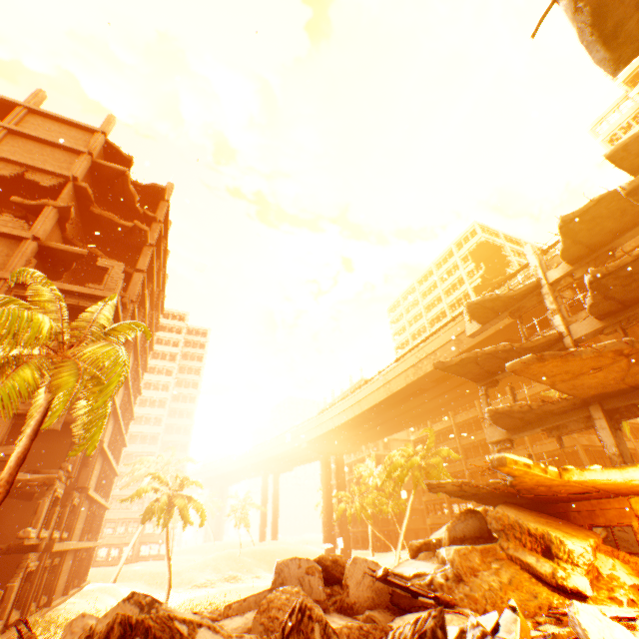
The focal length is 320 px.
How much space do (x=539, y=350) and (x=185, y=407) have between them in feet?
201

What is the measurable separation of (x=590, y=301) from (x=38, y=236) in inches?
1121

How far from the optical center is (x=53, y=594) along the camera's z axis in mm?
18906

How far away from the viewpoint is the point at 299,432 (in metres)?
57.4

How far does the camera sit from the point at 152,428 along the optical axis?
53.3 metres

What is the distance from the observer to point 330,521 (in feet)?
167

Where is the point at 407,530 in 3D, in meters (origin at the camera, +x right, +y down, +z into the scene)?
(15.90, 38.00, 57.50)

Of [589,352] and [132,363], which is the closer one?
[589,352]

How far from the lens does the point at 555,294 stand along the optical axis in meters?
14.8

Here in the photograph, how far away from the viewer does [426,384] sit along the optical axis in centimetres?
3600

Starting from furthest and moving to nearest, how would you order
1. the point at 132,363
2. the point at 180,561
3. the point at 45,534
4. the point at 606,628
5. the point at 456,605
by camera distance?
1. the point at 180,561
2. the point at 132,363
3. the point at 45,534
4. the point at 456,605
5. the point at 606,628

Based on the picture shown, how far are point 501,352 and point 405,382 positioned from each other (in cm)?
2112

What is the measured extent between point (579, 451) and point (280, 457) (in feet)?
174

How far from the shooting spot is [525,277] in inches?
949

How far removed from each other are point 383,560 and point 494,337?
37.4 m

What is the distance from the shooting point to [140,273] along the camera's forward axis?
26.3 m

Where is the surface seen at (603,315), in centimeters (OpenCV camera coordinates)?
(1081, -17, 1216)

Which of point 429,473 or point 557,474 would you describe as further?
point 429,473

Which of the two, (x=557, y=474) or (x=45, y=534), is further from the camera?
(x=45, y=534)

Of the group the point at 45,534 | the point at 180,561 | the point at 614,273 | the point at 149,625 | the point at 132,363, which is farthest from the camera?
the point at 180,561

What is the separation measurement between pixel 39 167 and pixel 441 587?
31.6m

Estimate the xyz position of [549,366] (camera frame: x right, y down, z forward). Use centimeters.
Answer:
(738, 152, 1024)

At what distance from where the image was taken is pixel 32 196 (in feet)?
77.2
